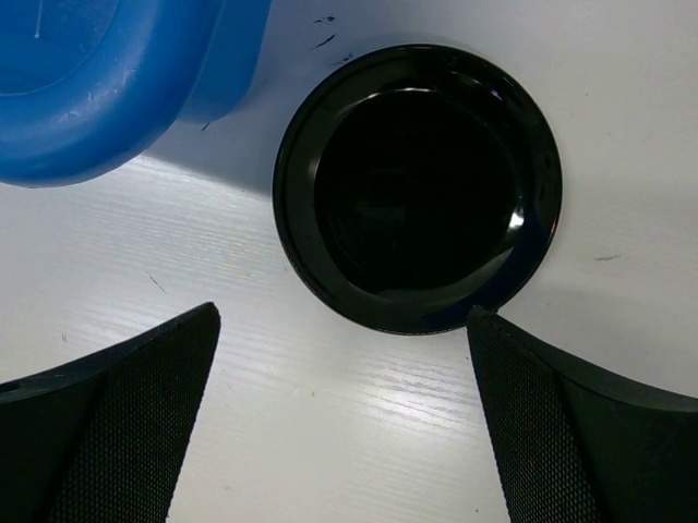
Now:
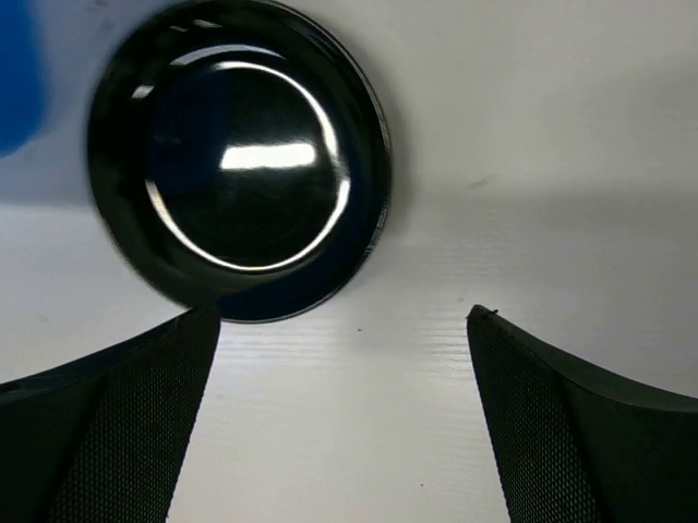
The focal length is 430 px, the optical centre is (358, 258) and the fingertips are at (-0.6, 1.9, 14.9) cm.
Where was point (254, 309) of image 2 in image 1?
[408, 324]
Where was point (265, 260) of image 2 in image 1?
[423, 281]
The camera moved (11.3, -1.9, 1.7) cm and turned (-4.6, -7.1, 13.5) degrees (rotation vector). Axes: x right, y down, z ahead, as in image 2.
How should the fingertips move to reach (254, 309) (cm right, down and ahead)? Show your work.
Same point in image 1: (408, 324)
Lens distortion: small
Corrected for the turn = (408, 324) rotated by (4.6, 7.1, -13.5) degrees = (472, 270)
Shift in x = 472 - 254 = 218 px
Pixels from centre = 472 - 358 = 114 px
Depth = (focal length * move right - pixels from centre * move ahead) / shift = (430 * 11.3 - 114 * 1.7) / 218 = (4859 - 193.8) / 218 = 4665.2 / 218 = 21.4 cm
Right of the camera = (x - centre x) * depth / focal length = (254 - 358) * 21.4 / 430 = -5.2 cm
Down from the camera = (y - centre y) * depth / focal length = (309 - 258) * 21.4 / 430 = 2.5 cm
Offset = (right, down, depth) - fingertips = (-5.2, 2.5, 21.4) - (-0.6, 1.9, 14.9) = (-4.6, 0.6, 6.5) cm
Would the fingertips close on that exact spot? no
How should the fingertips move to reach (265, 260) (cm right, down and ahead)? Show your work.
Same point in image 1: (423, 281)
Lens distortion: small
Corrected for the turn = (423, 281) rotated by (4.6, 7.1, -13.5) degrees = (478, 224)
Shift in x = 478 - 265 = 213 px
Pixels from centre = 478 - 358 = 120 px
Depth = (focal length * move right - pixels from centre * move ahead) / shift = (430 * 11.3 - 120 * 1.7) / 213 = (4859 - 204) / 213 = 4655 / 213 = 21.9 cm
Right of the camera = (x - centre x) * depth / focal length = (265 - 358) * 21.9 / 430 = -4.7 cm
Down from the camera = (y - centre y) * depth / focal length = (260 - 258) * 21.9 / 430 = 0.1 cm
Offset = (right, down, depth) - fingertips = (-4.7, 0.1, 21.9) - (-0.6, 1.9, 14.9) = (-4.1, -1.8, 7.0) cm
Would the fingertips close on that exact spot? no
